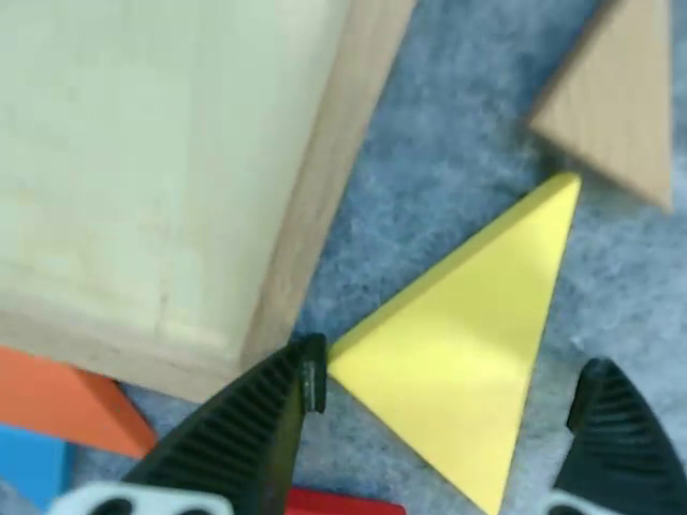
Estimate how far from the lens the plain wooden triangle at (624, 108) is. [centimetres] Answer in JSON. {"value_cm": 8.9}
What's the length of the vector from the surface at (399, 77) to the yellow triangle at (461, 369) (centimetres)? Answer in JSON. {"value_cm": 6.7}
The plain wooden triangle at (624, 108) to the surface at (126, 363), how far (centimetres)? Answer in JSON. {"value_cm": 11.7}
